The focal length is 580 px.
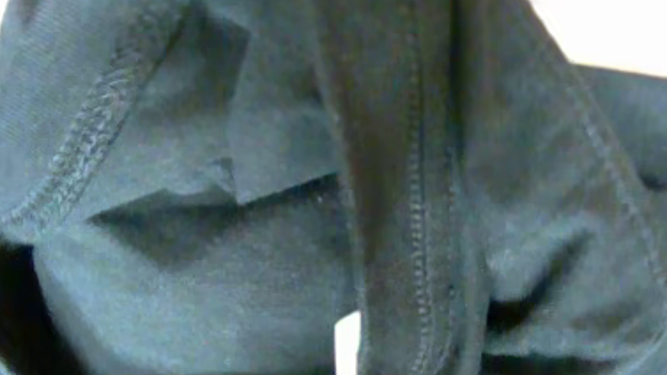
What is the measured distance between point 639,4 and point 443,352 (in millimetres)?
94

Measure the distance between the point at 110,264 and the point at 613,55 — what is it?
0.132 meters

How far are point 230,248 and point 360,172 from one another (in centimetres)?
3.7

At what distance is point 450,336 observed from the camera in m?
0.123

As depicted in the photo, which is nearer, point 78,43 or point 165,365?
point 78,43

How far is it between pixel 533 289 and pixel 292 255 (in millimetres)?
54

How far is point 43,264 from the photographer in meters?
0.139

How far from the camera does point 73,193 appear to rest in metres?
0.127

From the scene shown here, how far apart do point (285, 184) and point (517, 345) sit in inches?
2.55

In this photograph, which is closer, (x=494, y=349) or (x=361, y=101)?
(x=361, y=101)

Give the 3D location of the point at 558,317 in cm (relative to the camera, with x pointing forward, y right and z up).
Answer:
(12.6, 5.0, -2.9)

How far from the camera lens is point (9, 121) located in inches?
4.69

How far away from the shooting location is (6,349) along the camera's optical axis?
0.137 m

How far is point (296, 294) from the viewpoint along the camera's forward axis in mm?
129

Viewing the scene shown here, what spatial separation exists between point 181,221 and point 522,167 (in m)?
0.076

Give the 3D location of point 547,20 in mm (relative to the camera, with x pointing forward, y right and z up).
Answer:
(144, 53, 41)

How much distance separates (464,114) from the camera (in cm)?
12.1

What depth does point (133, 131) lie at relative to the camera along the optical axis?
0.398 feet

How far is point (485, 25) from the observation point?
122 millimetres

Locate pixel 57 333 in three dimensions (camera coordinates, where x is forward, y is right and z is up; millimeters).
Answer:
(145, -71, -38)

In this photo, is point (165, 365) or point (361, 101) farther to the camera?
point (165, 365)
